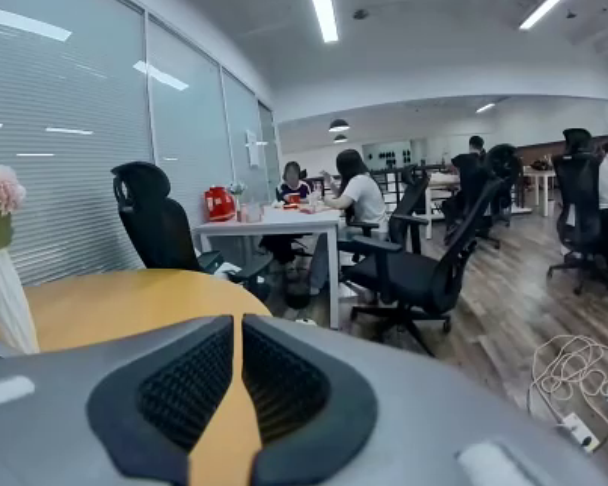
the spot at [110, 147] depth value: 0.82 m
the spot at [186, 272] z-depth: 0.73 m
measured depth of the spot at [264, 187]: 3.19 m
